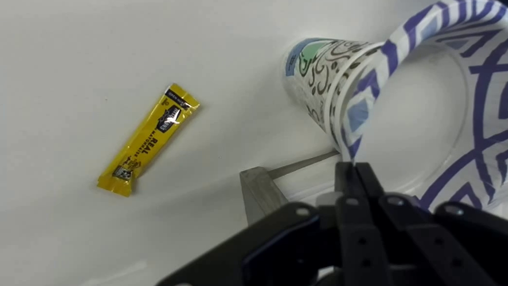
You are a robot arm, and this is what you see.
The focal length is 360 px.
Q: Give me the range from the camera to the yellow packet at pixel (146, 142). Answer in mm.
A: 308 mm
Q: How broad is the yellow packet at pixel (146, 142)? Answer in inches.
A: 1.1 in
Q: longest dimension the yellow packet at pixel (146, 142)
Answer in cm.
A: 10.9 cm
